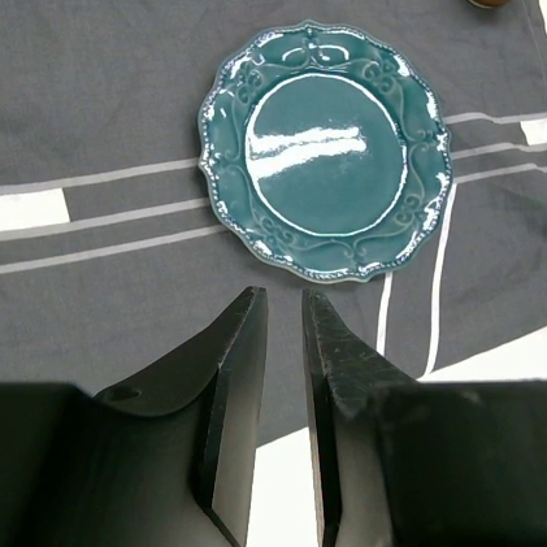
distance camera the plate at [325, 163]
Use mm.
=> 399 millimeters.
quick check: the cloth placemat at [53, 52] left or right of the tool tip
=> From what I can see, left.
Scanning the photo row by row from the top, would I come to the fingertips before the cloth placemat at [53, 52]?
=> No.
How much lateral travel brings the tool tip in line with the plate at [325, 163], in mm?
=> Something like 26 millimeters to the right.
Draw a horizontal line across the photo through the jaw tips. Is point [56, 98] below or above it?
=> In the photo, point [56, 98] is above the jaw tips.
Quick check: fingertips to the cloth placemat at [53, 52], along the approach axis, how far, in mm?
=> 242 millimeters in the pointing direction.
